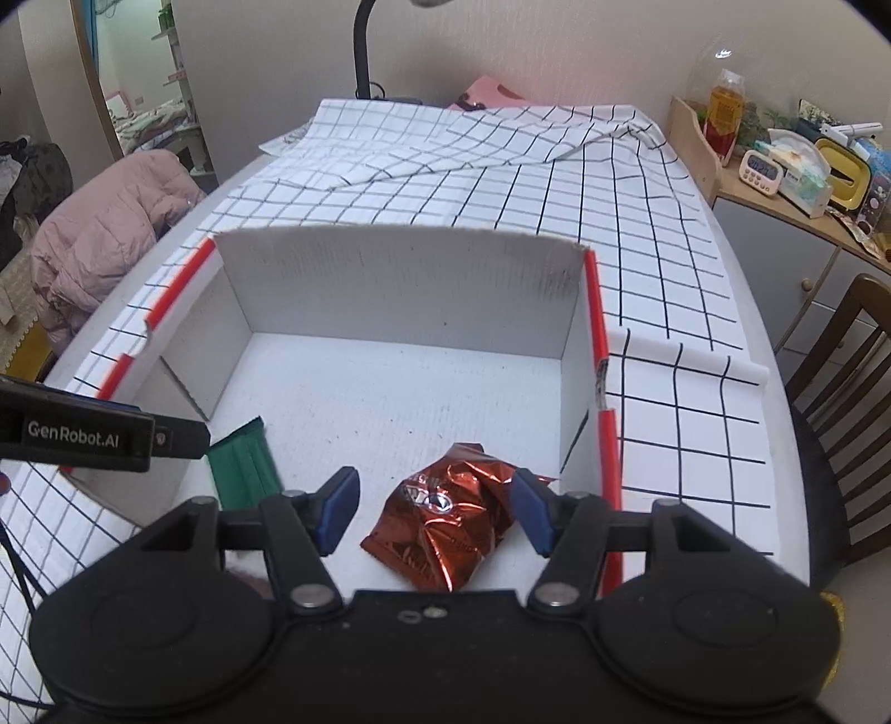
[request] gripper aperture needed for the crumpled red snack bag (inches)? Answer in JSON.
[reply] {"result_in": 2.4}
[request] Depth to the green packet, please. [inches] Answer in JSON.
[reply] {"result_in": 10.2}
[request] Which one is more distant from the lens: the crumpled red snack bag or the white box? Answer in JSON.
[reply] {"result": "white box"}
